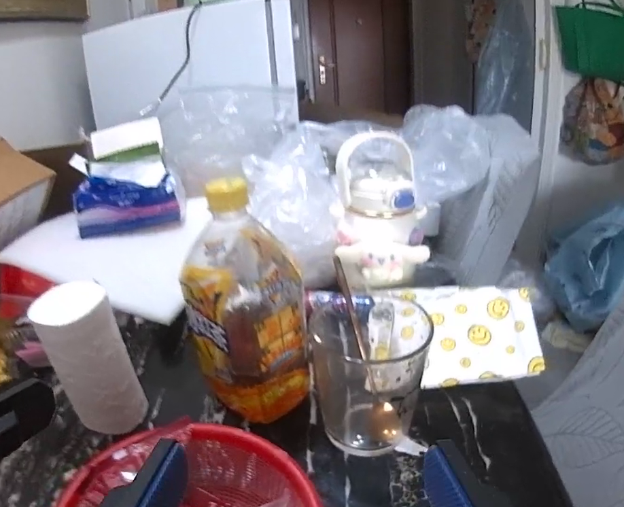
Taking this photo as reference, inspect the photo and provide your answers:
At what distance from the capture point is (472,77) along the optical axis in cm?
266.1

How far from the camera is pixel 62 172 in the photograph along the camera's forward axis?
2.026ft

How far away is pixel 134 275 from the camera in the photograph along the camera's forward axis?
0.423 metres

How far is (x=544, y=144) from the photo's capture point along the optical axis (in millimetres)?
1625

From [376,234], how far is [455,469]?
1.180ft

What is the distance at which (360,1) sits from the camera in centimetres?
323.4

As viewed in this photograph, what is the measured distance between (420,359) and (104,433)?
29.1cm

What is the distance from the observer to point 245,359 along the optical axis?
0.298 m

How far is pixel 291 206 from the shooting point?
1.477 ft

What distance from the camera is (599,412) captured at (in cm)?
42.1

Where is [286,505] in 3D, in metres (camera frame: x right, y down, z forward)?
(-0.015, 0.149, 0.216)

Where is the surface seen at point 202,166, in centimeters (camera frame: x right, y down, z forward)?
(-16.4, -13.5, 61.3)

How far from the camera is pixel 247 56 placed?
2.917 ft

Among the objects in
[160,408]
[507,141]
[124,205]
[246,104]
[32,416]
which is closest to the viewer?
[32,416]

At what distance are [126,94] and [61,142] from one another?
0.658 ft

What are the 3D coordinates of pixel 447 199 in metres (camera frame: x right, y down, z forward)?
(0.190, -0.081, 0.570)

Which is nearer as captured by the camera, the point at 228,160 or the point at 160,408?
the point at 160,408

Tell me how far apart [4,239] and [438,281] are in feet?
1.937

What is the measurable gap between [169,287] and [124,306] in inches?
1.99

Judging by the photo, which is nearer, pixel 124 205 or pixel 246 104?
pixel 124 205

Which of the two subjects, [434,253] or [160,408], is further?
[434,253]

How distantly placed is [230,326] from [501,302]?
25.6 cm

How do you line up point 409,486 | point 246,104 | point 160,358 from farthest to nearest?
point 246,104 > point 160,358 > point 409,486
